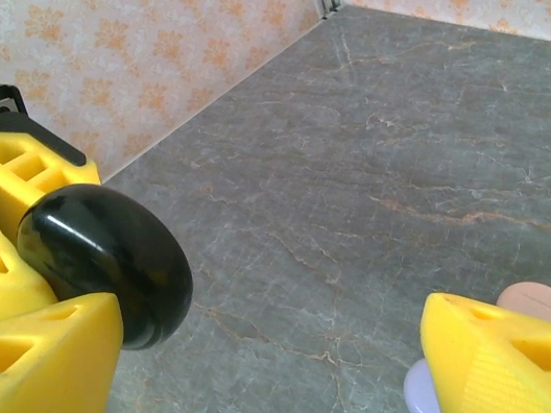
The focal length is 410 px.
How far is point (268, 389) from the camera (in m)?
0.334
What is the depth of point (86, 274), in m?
0.096
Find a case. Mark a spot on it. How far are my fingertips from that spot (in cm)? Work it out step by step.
Where the fingertips would meet: at (271, 312), depth ~ 9.3 cm
Case: at (110, 262), depth ~ 9.4 cm
Forward = object depth - fingertip depth = 9.4 - 9.3 = 0.1 cm
Right of the fingertips ~ -3.7 cm
Down from the fingertips ~ -1.1 cm
Total distance = sqrt(forward**2 + right**2 + down**2) = sqrt(0.1**2 + (-3.7)**2 + (-1.1)**2) = 3.9 cm
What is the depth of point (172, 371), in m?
0.376
